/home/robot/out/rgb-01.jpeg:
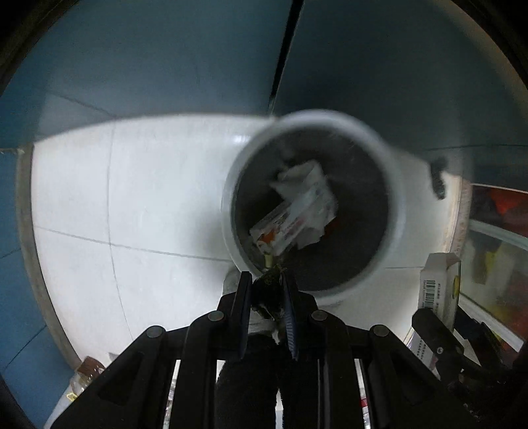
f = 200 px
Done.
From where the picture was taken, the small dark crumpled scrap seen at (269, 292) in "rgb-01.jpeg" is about 12.1 centimetres away.
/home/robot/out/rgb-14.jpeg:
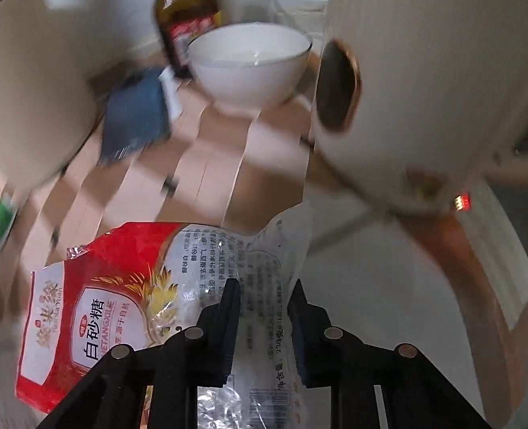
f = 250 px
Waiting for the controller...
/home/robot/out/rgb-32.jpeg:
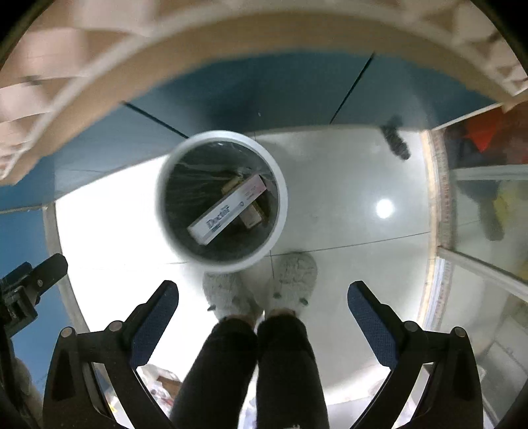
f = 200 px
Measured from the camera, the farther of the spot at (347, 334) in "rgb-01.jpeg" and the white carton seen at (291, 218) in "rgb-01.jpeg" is the white carton seen at (291, 218) in "rgb-01.jpeg".
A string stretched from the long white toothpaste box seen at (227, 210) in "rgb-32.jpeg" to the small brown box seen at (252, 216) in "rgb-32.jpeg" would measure 9.3 centimetres.
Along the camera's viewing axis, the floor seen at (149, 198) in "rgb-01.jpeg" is 46.3 centimetres out.
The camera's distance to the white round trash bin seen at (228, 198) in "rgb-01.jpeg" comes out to 23.3 centimetres.
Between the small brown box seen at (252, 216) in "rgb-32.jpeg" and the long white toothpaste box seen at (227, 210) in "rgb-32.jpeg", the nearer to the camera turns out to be the long white toothpaste box.
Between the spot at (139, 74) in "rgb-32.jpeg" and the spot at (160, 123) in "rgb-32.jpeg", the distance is 25.1 centimetres.
